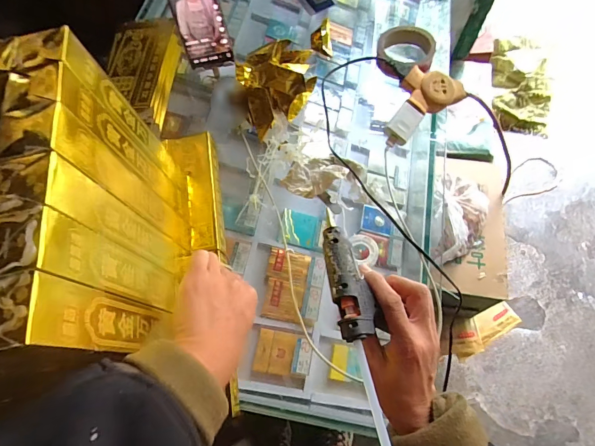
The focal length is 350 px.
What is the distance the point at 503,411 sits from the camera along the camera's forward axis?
1.07 metres

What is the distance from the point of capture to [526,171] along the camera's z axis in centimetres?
135.3

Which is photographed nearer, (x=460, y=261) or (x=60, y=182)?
(x=60, y=182)

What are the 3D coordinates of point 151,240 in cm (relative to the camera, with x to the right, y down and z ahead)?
(-14.3, 1.7, 35.6)

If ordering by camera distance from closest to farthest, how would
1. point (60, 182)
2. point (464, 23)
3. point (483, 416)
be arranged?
point (60, 182) < point (464, 23) < point (483, 416)

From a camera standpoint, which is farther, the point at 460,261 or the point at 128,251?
the point at 460,261

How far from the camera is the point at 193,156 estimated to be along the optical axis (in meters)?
0.52

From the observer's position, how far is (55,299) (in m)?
0.22

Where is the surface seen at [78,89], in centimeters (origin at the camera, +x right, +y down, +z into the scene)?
(-17.8, -11.0, 29.9)

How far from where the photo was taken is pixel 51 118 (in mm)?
261

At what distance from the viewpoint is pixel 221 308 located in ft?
1.03

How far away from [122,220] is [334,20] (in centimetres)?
77.2

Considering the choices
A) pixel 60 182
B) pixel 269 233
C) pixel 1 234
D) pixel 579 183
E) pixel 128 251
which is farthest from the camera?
pixel 579 183

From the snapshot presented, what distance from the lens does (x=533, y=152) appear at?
4.755 feet

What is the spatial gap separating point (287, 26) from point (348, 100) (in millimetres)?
224

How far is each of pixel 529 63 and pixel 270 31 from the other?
1.14 m

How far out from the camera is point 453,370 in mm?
1132

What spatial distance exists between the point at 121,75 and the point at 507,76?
139.3 cm

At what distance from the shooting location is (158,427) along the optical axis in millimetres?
214

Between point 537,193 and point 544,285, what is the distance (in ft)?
1.19

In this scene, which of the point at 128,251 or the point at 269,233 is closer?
the point at 128,251

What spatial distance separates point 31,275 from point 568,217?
1590 millimetres

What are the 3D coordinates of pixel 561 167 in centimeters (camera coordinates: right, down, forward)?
(108.4, -22.6, 135.6)
